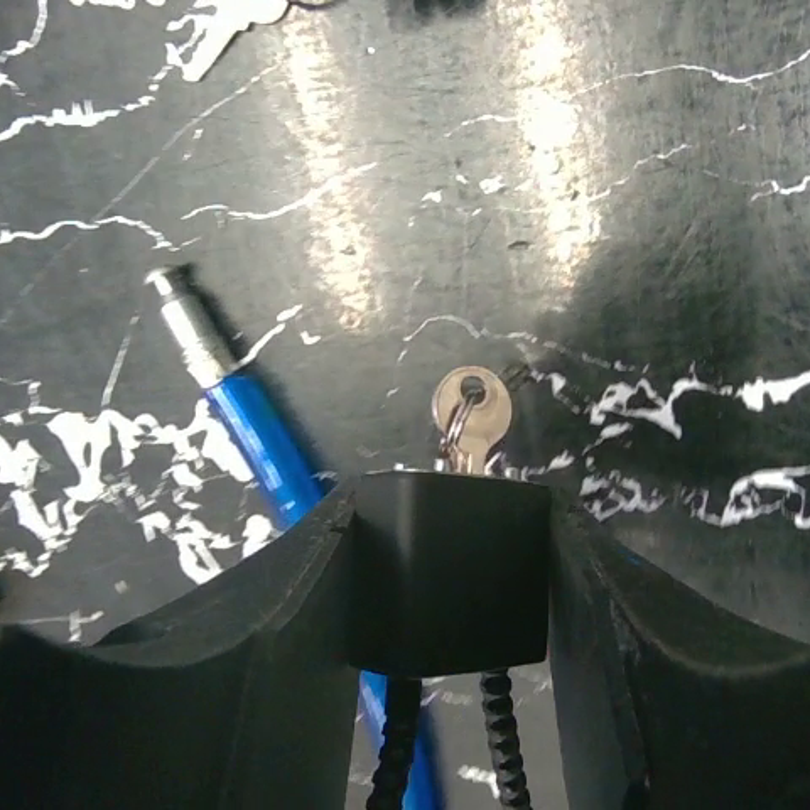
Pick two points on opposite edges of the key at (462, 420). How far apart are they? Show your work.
Physical size ~ 1.5 cm
Endpoints: (434, 420), (512, 420)
Apparent size = 512 - 434 = 78 px
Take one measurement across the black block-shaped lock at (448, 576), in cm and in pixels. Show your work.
Physical size ~ 3.1 cm
Endpoints: (446, 673), (451, 474)
Apparent size = sqrt((451 - 446)**2 + (673 - 474)**2) = 199 px
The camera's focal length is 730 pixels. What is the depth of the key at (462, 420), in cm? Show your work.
Depth = focal length * physical size / apparent size = 730 * 1.5 / 78 = 14.0 cm
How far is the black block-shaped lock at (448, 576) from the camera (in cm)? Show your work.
Depth = focal length * physical size / apparent size = 730 * 3.1 / 199 = 11.4 cm
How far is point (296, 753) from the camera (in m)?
0.08
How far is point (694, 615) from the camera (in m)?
0.08
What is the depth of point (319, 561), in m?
0.10
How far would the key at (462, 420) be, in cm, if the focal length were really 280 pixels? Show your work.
Depth = focal length * physical size / apparent size = 280 * 1.5 / 78 = 5.4 cm
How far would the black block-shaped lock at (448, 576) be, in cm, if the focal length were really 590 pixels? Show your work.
Depth = focal length * physical size / apparent size = 590 * 3.1 / 199 = 9.2 cm
